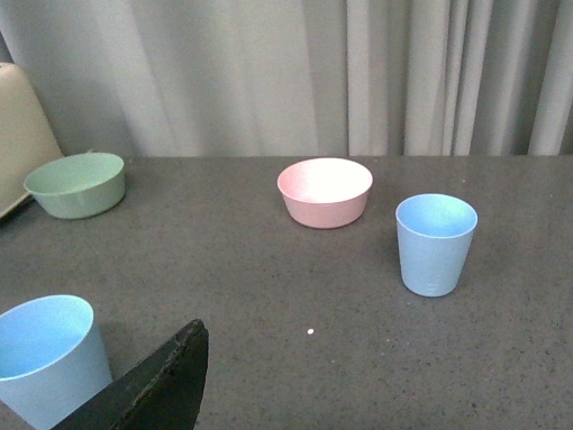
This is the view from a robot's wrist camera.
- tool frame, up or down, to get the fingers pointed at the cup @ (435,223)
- Down.
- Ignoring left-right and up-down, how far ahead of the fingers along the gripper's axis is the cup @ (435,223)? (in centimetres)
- 33.7 centimetres.
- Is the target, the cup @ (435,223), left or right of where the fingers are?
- Right.
